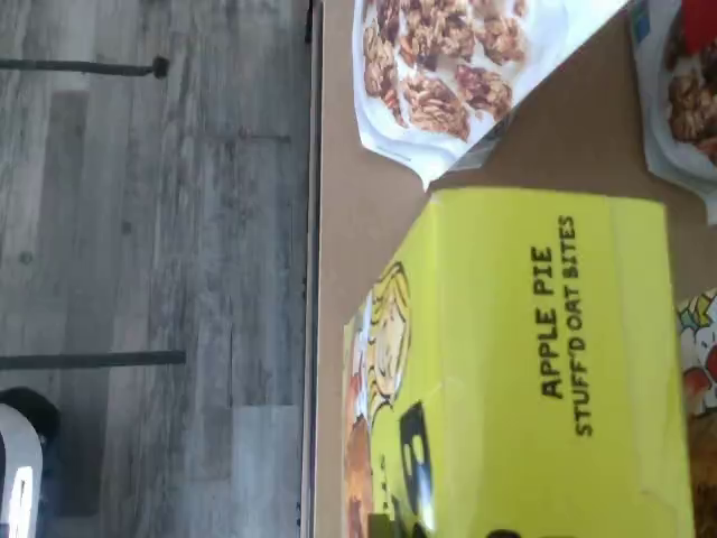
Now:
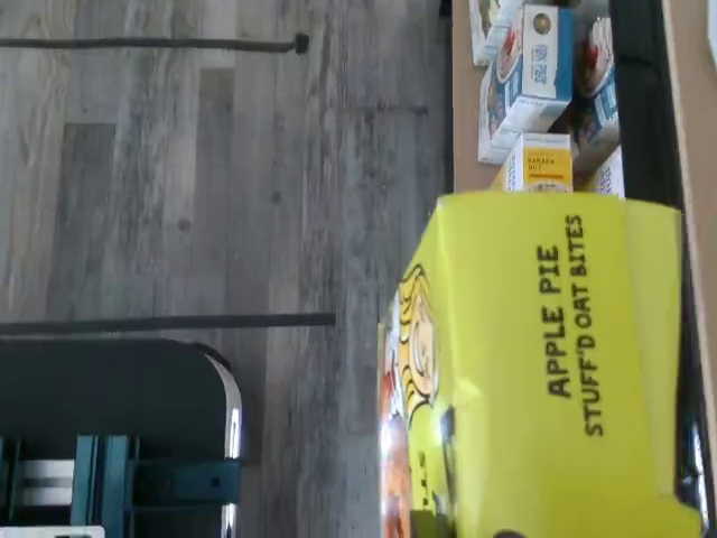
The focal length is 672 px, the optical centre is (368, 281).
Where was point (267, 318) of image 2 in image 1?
[111, 358]
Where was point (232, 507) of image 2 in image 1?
out of view
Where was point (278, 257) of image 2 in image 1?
[126, 291]
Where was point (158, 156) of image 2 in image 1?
[0, 183]
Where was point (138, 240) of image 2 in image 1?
out of view
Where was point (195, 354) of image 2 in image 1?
out of view
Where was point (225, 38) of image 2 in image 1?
[80, 60]
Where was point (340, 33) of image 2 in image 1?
[202, 57]
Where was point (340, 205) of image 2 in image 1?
[195, 237]
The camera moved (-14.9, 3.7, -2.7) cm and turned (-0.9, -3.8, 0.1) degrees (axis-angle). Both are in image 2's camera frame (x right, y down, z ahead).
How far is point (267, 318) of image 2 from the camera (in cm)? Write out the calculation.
Same point in image 1: (111, 358)
Lens distortion: small
With the camera's turn undone = (111, 358) rotated by (0.9, 3.8, -0.1) degrees = (161, 346)
Shift in x = 161 - 267 = -106 px
Pixels from centre = 161 - 368 = -207 px
Depth = (focal length · move right - pixels from centre · move ahead) / shift = (672 · (-14.9) - (-207) · (-2.7)) / (-106) = (-10012.8 - 558.9) / (-106) = -10571.7 / (-106) = 99.7 cm
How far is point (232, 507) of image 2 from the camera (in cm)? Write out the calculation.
Same point in image 1: out of view, so can't triangulate
Estimated depth ≈ 62.6 cm
